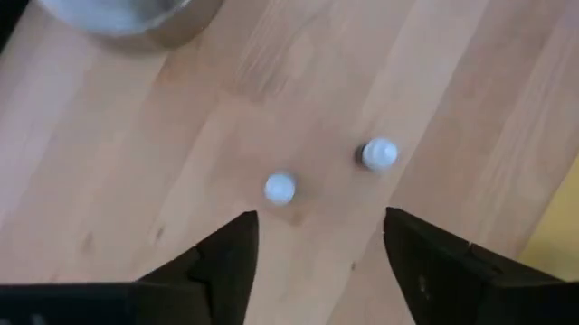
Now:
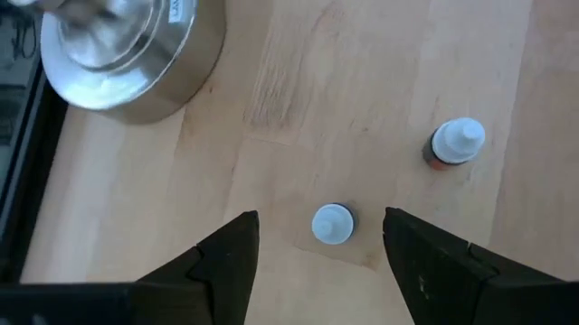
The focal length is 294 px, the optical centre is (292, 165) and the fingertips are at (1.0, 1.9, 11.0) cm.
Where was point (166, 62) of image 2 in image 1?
[166, 12]
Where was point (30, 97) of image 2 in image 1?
out of view
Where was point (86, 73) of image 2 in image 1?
out of view
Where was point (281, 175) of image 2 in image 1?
[245, 140]
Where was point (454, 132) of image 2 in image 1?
[377, 150]
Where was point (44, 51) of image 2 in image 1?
out of view
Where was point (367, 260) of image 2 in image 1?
[296, 219]
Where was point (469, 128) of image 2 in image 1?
[388, 150]
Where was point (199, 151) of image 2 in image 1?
[173, 98]
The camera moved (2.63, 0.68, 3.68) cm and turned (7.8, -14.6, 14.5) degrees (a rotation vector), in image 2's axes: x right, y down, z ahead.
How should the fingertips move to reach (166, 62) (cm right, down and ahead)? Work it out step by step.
Same point in image 1: (166, 12)
Lens distortion: small
With the camera's turn undone = (166, 12) rotated by (-7.8, 14.6, -14.5) degrees = (226, 92)
Parallax in x = 226 - 166 = 60 px
Pixels from centre = 226 - 292 = -66 px
Depth = (focal length × move right - pixels from centre × move ahead) / parallax = (294 × 2.63 - (-66) × 3.68) / 60 = (773.22 - (-242.88)) / 60 = 1016.1 / 60 = 16.9 cm
Right of the camera = (x - centre x) × depth / focal length = (166 - 292) × 16.9 / 294 = -7.2 cm
Down from the camera = (y - centre y) × depth / focal length = (62 - 165) × 16.9 / 294 = -5.9 cm
Offset = (right, down, depth) - fingertips = (-7.2, -5.9, 16.9) - (1.0, 1.9, 11.0) = (-8.2, -7.8, 5.9) cm
Would the fingertips close on that exact spot? no
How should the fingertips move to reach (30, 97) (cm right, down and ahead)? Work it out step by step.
Same point in image 1: out of view, so can't triangulate
Estimated depth ≈ 21.9 cm
Right of the camera ≈ -19.8 cm
Down from the camera ≈ -5.1 cm
Offset = (right, down, depth) - fingertips = (-19.8, -5.1, 21.9) - (1.0, 1.9, 11.0) = (-20.8, -7.0, 10.9) cm
Would the fingertips close on that exact spot? no
